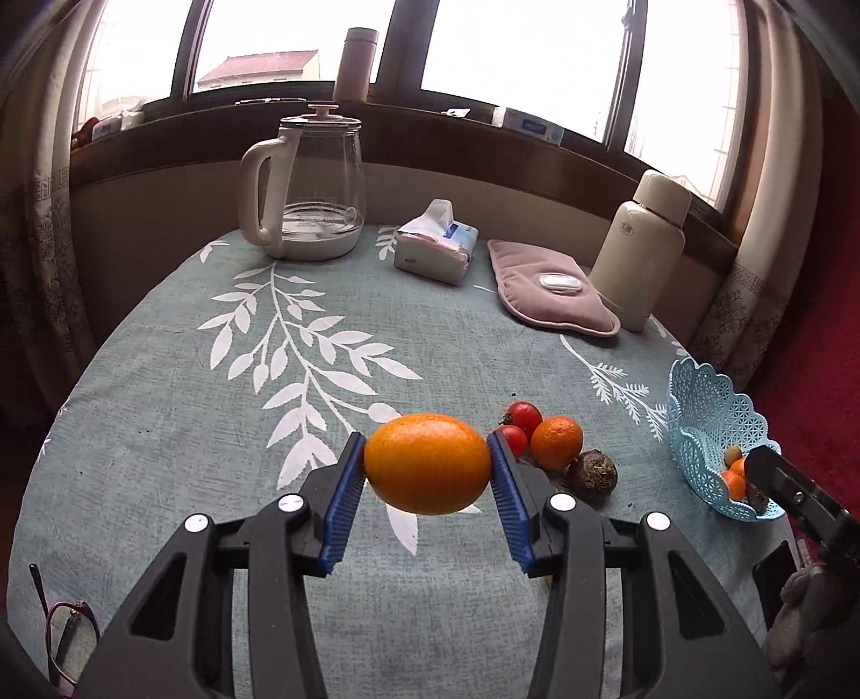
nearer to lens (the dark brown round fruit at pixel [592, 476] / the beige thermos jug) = the dark brown round fruit
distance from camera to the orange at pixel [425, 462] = 100 millimeters
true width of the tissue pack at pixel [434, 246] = 99 millimeters
